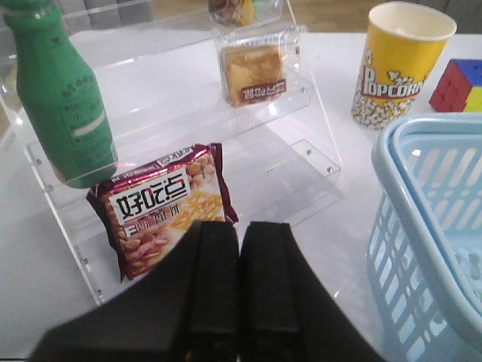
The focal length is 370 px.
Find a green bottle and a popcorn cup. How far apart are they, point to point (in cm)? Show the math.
Green bottle: pixel (57, 88), depth: about 30.5 cm
Popcorn cup: pixel (388, 81), depth: about 55.5 cm
Offset across the image: about 37.6 cm
Depth offset = 55.5 - 30.5 = 25.0 cm
Total distance = sqrt(offset across the image^2 + depth offset^2) = sqrt(37.6^2 + 25.0^2) = 45.2 cm
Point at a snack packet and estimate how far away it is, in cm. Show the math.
Pixel: (146, 207)
Opposite edges: (108, 234), (224, 184)
Apparent size = sqrt((224 - 108)^2 + (234 - 184)^2) = 126 px
True size: about 13.4 cm
Distance = focal length * true size / apparent size = 370 * 13.4 / 126 = 39.3 cm
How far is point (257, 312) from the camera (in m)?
0.07
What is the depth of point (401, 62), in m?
0.53
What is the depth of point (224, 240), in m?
0.10
